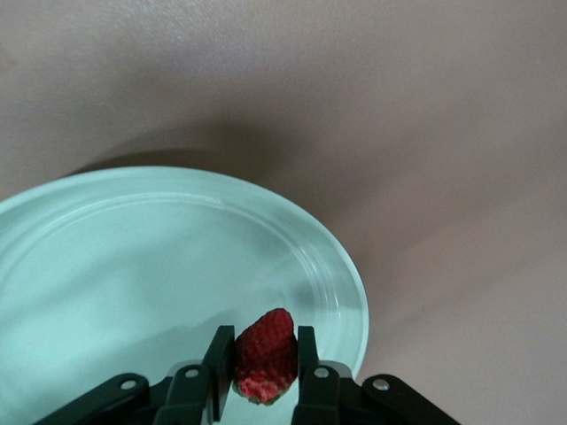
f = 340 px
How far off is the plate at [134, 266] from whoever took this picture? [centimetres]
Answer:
Around 15.7 cm.
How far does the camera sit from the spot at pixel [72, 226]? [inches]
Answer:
5.5 in from the camera.
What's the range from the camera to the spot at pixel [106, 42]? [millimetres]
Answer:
The depth is 125 mm.
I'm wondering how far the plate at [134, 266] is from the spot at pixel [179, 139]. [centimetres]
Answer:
Estimated: 6.2 cm.
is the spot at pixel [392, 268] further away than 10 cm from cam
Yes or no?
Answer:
Yes.
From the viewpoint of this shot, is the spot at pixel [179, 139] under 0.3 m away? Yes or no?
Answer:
Yes.
